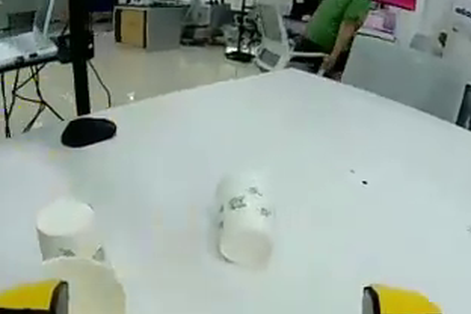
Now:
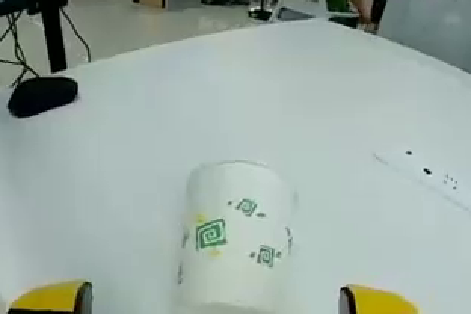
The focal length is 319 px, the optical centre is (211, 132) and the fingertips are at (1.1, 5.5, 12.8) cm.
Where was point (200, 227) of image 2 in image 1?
[229, 200]
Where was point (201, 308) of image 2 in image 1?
[235, 240]
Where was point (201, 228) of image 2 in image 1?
[230, 200]
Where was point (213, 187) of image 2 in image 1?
[236, 182]
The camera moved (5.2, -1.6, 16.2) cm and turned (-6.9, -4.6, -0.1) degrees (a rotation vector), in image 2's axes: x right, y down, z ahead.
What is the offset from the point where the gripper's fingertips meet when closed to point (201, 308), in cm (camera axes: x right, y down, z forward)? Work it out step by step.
Same point in image 1: (235, 240)
Lens distortion: too large to triangulate
Depth ≈ 13.4 cm
Right of the camera ≈ -0.5 cm
Down from the camera ≈ 8.3 cm
Offset = (right, down, depth) - fingertips = (-0.5, 8.3, 13.4) - (1.1, 5.5, 12.8) = (-1.6, 2.8, 0.6) cm
Between the fingers? no
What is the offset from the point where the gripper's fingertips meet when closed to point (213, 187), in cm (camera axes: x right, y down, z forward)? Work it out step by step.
Same point in image 1: (236, 182)
Lens distortion: small
Without the rotation = (236, 182) rotated by (6.9, 4.6, 0.1) degrees = (262, 144)
Disparity in x = 262 - 213 = 49 px
Pixels from centre = 262 - 211 = 51 px
Depth = (focal length · move right - pixels from centre · move ahead) / disparity = (319 · 5.2 - 51 · 16.2) / 49 = (1658.8 - 826.2) / 49 = 832.6 / 49 = 17.0 cm
Right of the camera = (x - centre x) · depth / focal length = (213 - 211) · 17.0 / 319 = 0.1 cm
Down from the camera = (y - centre y) · depth / focal length = (187 - 132) · 17.0 / 319 = 2.9 cm
Offset = (right, down, depth) - fingertips = (0.1, 2.9, 17.0) - (1.1, 5.5, 12.8) = (-1.0, -2.6, 4.2) cm
Between the fingers? no
